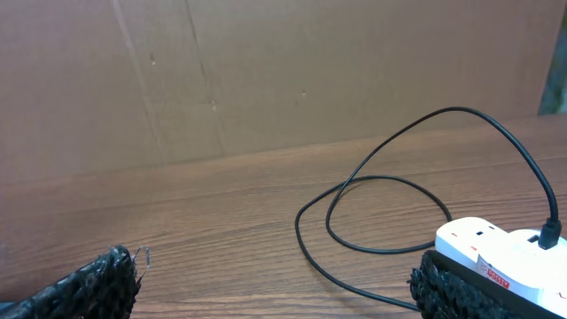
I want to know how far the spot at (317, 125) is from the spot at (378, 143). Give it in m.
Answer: Best guess: 0.132 m.
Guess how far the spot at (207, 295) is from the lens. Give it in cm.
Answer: The spot at (207, 295) sits about 31.9 cm away.
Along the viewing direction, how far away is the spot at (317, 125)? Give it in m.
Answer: Somewhere near 0.621 m.
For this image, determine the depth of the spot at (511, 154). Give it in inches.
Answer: The depth is 18.8 in.
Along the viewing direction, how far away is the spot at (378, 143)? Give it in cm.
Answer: It's 58.8 cm away.
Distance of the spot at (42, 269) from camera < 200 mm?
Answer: no
